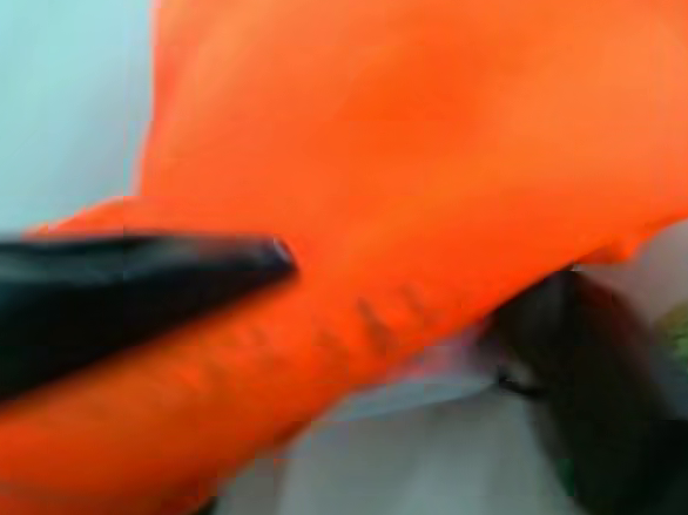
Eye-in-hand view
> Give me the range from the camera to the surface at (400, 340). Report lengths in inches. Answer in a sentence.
In this image, the depth of the surface at (400, 340) is roughly 2.5 inches.
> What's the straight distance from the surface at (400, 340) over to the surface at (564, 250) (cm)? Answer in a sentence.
A straight line from the surface at (400, 340) to the surface at (564, 250) would be 2.8 centimeters long.
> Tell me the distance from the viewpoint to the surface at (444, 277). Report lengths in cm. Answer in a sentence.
The estimated depth of the surface at (444, 277) from the camera is 6.4 centimeters.
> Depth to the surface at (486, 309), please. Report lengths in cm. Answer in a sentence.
Along the camera's viewing axis, the surface at (486, 309) is 6.8 centimeters out.
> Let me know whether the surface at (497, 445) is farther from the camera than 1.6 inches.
yes
